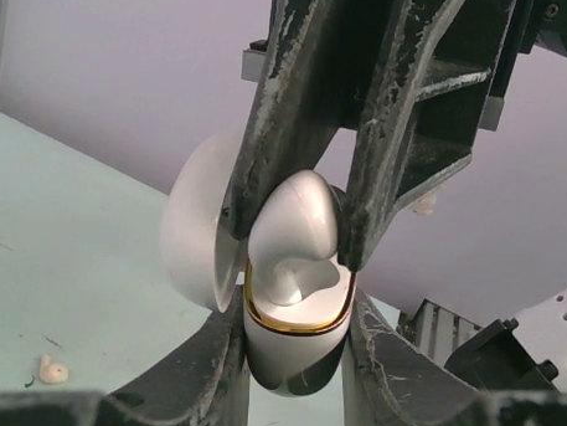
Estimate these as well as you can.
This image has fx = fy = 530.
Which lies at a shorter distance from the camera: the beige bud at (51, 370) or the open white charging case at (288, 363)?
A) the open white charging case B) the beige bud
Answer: A
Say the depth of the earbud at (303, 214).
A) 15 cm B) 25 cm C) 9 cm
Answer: C
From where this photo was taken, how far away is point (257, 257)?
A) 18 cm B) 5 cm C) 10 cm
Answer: C
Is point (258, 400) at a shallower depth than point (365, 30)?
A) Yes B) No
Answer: B
